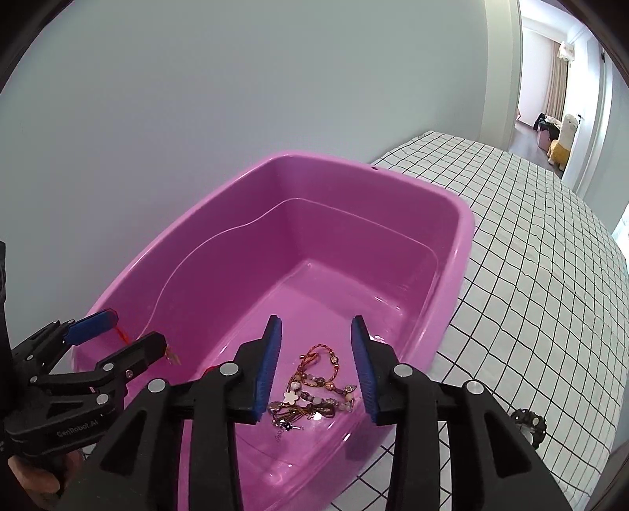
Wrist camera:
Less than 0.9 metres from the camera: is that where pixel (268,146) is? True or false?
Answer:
true
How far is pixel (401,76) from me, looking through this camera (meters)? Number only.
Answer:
0.515
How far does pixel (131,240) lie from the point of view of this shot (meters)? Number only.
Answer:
0.291
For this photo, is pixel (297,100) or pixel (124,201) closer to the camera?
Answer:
pixel (124,201)
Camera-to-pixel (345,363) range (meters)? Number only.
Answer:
0.286
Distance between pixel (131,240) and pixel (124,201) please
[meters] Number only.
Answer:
0.063
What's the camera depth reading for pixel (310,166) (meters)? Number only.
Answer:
0.281
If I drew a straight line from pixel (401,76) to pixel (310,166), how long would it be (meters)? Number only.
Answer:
0.527
